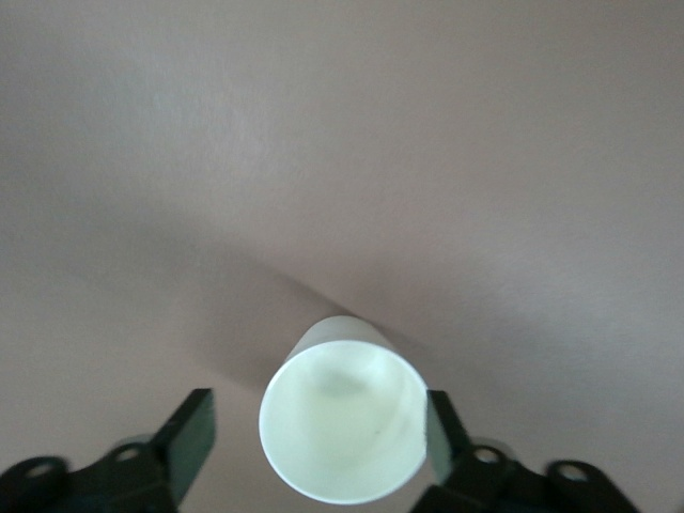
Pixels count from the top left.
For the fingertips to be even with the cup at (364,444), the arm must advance 4.7cm.
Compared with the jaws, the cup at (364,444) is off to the right.
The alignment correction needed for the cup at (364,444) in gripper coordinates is 2.0cm right and 3.7cm down.
